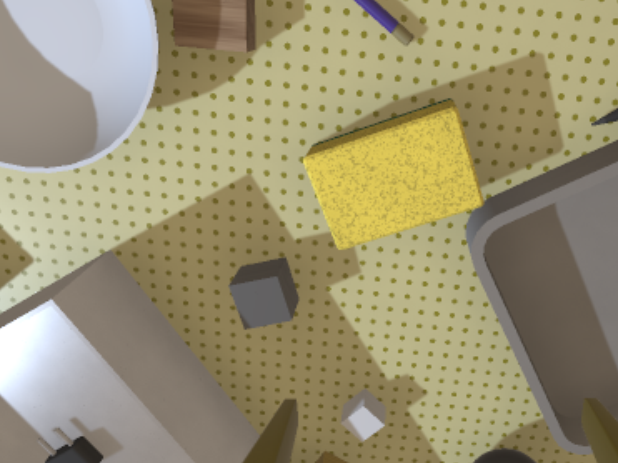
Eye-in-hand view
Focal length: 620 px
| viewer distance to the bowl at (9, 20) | 41.3 cm |
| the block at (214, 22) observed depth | 37.5 cm |
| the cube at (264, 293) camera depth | 41.9 cm |
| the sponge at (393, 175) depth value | 37.4 cm |
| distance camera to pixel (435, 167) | 36.9 cm |
